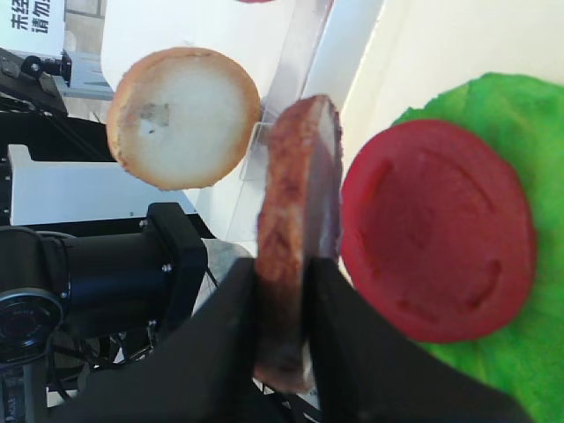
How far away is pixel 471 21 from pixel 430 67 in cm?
2.4

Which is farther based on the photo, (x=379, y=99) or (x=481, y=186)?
(x=379, y=99)

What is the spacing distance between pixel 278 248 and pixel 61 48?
3150mm

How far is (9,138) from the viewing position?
93.3 cm

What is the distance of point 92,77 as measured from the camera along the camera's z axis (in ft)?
3.68

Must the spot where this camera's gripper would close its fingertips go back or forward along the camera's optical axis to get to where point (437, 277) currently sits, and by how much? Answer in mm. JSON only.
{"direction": "forward", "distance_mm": 35}

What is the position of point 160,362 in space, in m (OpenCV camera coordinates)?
(-0.020, 0.026, 0.069)

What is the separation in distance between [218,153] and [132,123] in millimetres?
61

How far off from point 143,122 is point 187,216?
22.3 centimetres

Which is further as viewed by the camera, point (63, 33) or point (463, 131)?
point (63, 33)

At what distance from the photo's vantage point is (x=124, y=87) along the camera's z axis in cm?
23.7

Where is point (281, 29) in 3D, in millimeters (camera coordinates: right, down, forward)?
(-2, -110, 281)

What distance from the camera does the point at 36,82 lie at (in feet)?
3.49

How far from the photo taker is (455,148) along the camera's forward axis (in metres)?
0.15

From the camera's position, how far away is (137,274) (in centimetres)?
40.2

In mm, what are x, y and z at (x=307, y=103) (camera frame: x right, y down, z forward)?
(6, -26, 117)

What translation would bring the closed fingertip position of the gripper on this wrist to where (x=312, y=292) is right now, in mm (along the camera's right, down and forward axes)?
(7, -2, -16)

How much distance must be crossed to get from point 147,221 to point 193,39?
0.622ft

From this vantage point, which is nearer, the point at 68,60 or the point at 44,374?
the point at 44,374

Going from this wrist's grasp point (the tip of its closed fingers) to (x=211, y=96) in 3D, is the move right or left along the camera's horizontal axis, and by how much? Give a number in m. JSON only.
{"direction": "left", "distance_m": 0.044}

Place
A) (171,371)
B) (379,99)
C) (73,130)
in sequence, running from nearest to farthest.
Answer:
(171,371), (379,99), (73,130)

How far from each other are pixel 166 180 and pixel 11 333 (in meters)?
0.19

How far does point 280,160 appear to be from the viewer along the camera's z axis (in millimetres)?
108

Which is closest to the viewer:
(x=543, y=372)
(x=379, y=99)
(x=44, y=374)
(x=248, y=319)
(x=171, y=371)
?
(x=171, y=371)

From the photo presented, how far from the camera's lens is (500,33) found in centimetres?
16.7

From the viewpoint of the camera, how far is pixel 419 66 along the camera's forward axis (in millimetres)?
198

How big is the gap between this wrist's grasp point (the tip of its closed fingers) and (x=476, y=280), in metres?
0.07
